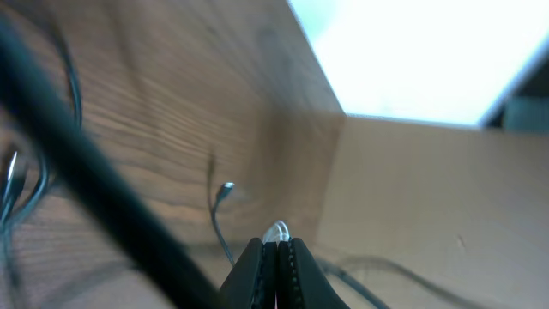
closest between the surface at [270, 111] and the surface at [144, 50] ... The surface at [144, 50].
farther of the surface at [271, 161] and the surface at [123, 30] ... The surface at [271, 161].
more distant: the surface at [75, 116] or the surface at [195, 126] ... The surface at [195, 126].
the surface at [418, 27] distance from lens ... 42.8 cm.
